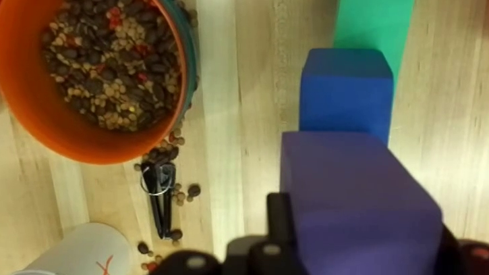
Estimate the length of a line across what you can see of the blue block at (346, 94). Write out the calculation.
Physical size ≈ 3.6 cm
Edges: (300, 90), (392, 98)
Size in pixels = √((392 − 300)² + (98 − 90)²) = 92 px
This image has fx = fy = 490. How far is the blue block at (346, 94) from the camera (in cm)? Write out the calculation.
Distance = focal length × physical size ÷ size in pixels = 490 × 3.6 ÷ 92 = 19.2 cm
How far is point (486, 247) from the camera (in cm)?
12.8
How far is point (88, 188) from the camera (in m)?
0.406
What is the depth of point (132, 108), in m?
0.327
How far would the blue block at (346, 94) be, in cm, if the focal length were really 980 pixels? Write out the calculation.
Distance = focal length × physical size ÷ size in pixels = 980 × 3.6 ÷ 92 = 38.3 cm
